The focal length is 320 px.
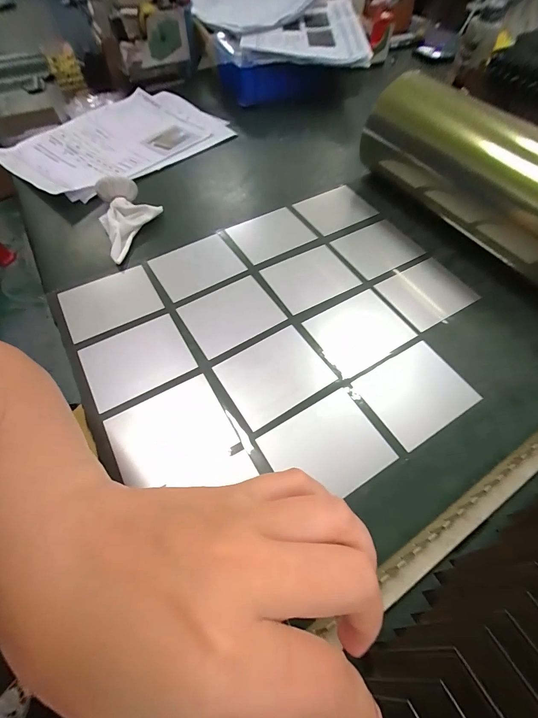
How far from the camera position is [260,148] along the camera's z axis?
23.12 inches

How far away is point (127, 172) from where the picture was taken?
0.492 meters

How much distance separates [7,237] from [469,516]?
2.212 metres

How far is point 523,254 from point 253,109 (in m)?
0.588

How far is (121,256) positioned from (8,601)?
1.204 feet

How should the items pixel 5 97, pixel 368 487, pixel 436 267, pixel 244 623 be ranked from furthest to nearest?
pixel 5 97 → pixel 436 267 → pixel 368 487 → pixel 244 623

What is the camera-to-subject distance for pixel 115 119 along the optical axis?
0.581 meters

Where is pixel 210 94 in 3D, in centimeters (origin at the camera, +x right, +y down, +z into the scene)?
(-12.6, -56.5, 67.9)

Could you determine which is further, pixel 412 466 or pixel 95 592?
pixel 412 466

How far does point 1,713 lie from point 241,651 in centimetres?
37.0

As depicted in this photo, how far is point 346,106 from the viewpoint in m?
0.651

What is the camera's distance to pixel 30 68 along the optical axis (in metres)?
0.676

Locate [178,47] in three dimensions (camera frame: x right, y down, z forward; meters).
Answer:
(-0.184, -0.635, 0.647)

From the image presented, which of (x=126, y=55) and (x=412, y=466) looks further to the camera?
(x=126, y=55)

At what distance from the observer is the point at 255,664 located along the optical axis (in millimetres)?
90

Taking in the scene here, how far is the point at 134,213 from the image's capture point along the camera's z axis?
1.381 feet

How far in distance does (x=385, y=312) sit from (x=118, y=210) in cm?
36.2

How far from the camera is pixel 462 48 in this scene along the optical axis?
61.9 centimetres

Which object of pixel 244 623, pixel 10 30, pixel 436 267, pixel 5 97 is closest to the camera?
pixel 244 623

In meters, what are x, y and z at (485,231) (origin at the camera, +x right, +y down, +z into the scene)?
(0.282, -0.166, 0.412)

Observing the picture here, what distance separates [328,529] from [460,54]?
2.946ft

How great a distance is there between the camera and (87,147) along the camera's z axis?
20.96 inches

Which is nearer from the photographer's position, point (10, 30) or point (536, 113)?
point (536, 113)
